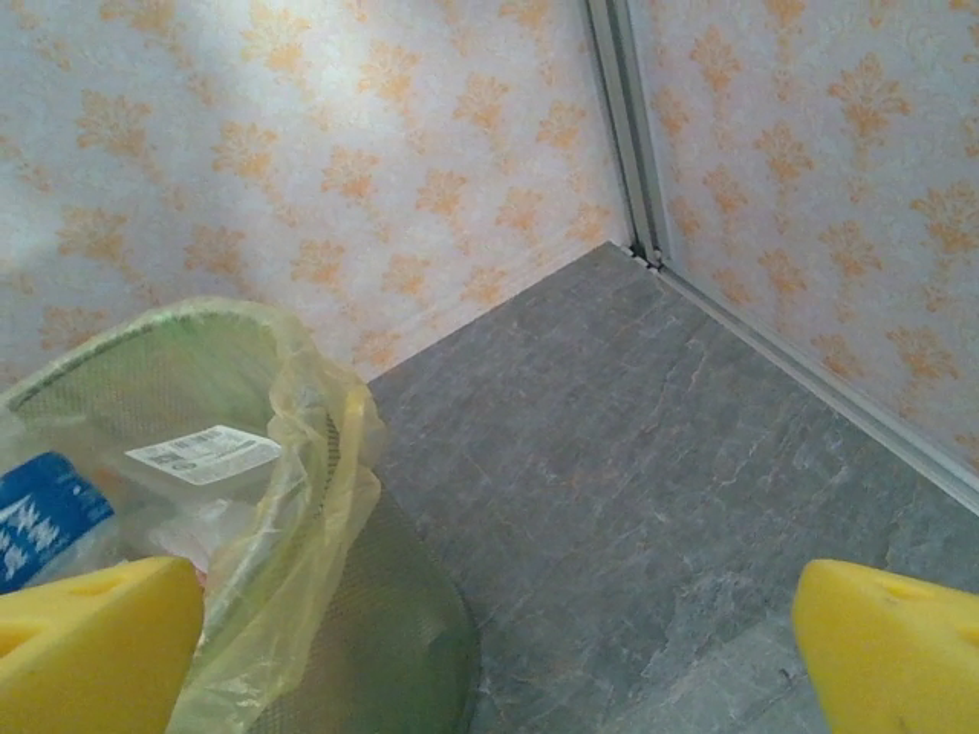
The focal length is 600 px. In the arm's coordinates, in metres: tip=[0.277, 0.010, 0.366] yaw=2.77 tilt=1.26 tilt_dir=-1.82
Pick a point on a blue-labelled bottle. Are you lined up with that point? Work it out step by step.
Blue-labelled bottle: at (39, 513)
Spot straight below the gripper: below the image
Error right in the image ≈ -0.272 m
Error up in the image ≈ 0.114 m
Image right, in the arm's axes = (cos(yaw), sin(yaw)) = (cos(2.77), sin(2.77)) = (-0.932, 0.363)
Image up, in the arm's axes = (-sin(yaw), cos(yaw)) = (-0.363, -0.932)
Move = error right * image right + error up * image up = -0.272 * (-0.932, 0.363) + 0.114 * (-0.363, -0.932) = (0.212, -0.205) m
Goal = tip + move = (0.277, 0.010) + (0.212, -0.205) = (0.489, -0.195) m
Length of the move = sqrt(0.212^2 + (-0.205)^2) = 0.295 m
Lined up (within 0.02 m)? 0.295 >= 0.02, so no
